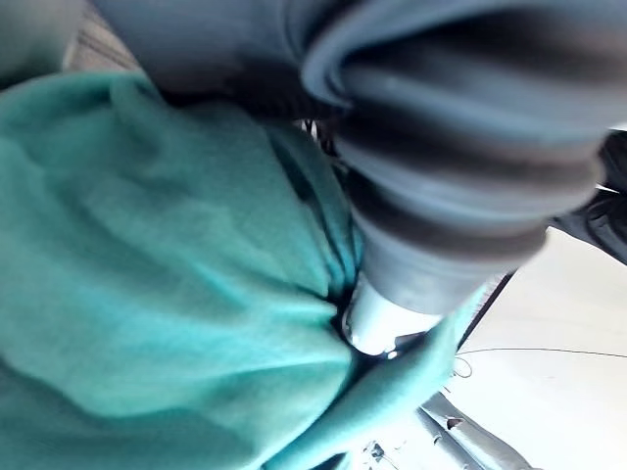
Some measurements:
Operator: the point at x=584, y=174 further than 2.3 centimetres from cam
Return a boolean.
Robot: True
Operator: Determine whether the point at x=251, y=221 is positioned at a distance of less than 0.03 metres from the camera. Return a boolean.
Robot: False
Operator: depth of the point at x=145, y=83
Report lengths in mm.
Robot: 60 millimetres
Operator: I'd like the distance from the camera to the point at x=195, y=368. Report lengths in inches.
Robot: 2.4 inches
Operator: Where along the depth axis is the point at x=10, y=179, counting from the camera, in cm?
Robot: 5.4 centimetres
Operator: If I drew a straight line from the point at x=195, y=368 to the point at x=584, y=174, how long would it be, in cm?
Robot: 7.5 centimetres
